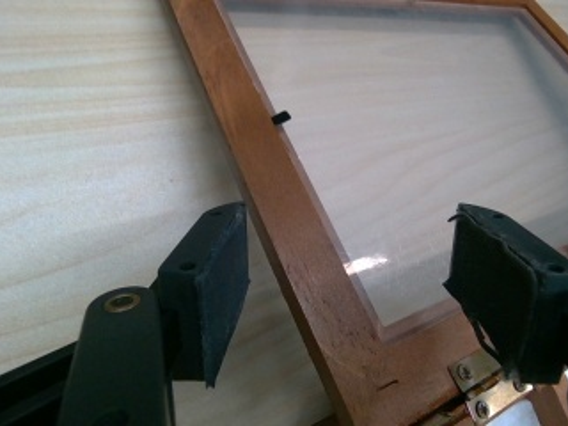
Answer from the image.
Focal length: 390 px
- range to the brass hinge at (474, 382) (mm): 99
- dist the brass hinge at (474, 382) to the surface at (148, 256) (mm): 106
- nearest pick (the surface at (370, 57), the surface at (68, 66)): surface at (68, 66)
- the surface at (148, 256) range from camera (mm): 132
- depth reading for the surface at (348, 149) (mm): 177
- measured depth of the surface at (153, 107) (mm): 152
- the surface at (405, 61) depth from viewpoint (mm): 215
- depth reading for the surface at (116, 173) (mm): 139
